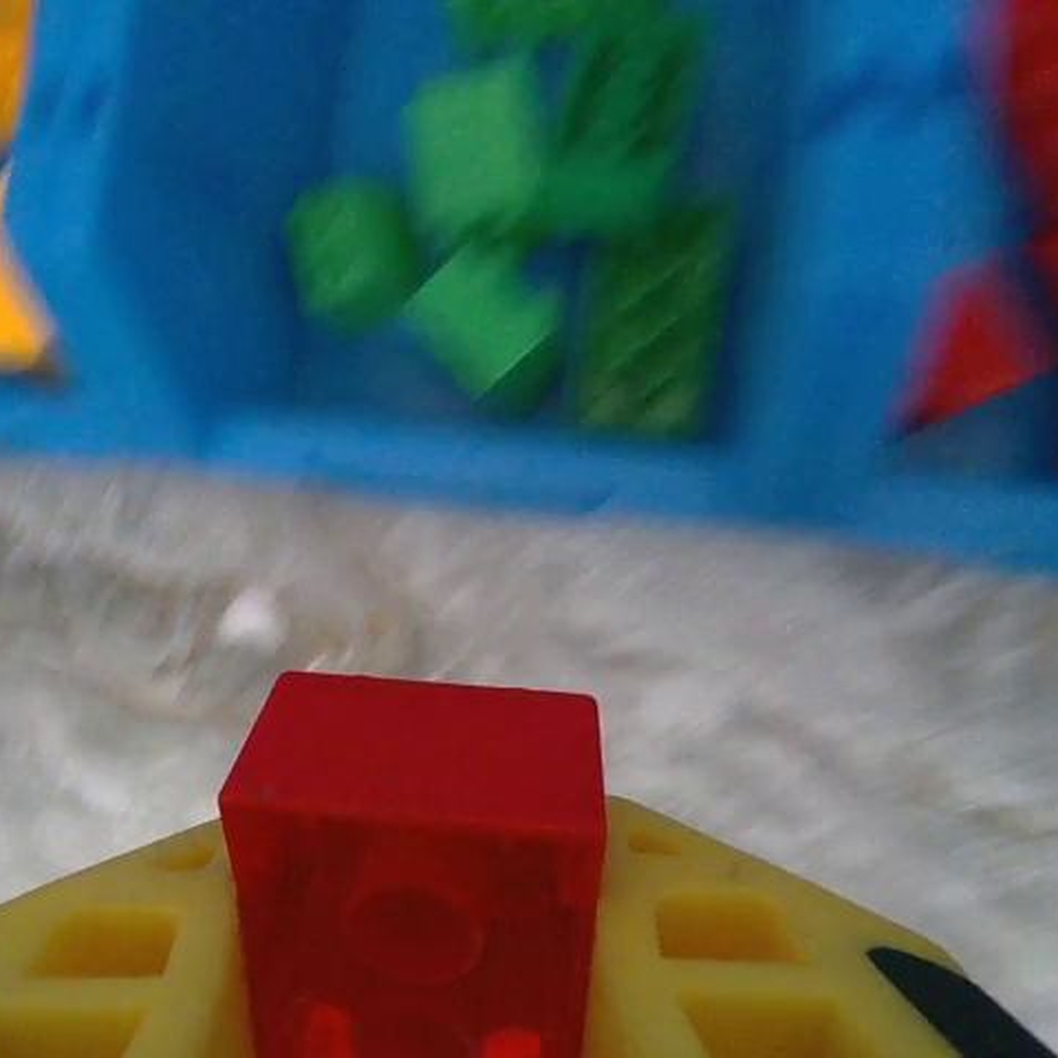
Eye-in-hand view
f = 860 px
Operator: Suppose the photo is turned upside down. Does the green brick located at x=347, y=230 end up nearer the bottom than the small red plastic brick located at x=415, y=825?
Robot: yes
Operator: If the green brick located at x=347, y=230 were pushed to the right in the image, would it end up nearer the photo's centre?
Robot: yes
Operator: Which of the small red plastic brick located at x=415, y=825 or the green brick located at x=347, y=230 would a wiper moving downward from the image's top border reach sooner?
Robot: the green brick
